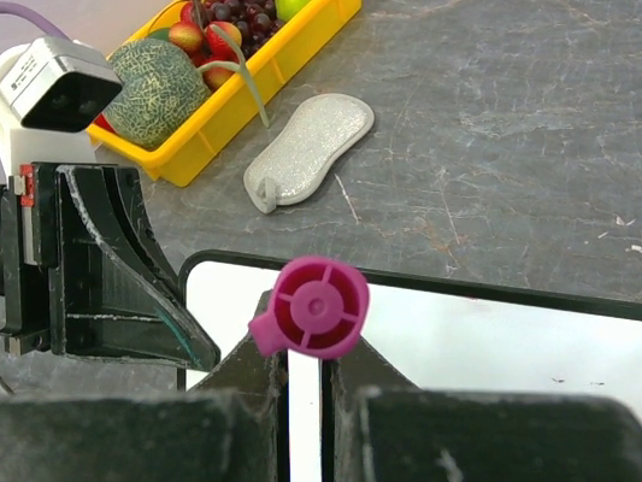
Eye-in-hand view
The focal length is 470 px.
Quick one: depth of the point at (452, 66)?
Estimated at 504 millimetres.

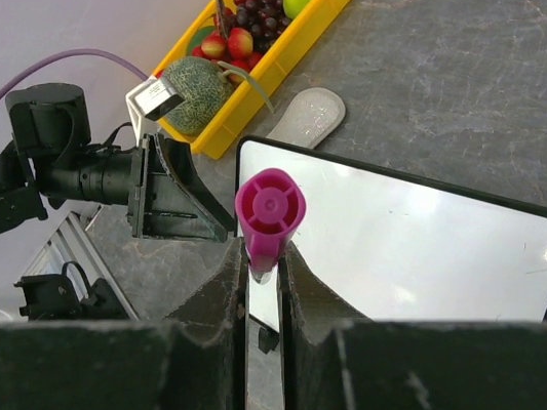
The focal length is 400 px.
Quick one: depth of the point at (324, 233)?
Estimated at 362 millimetres.

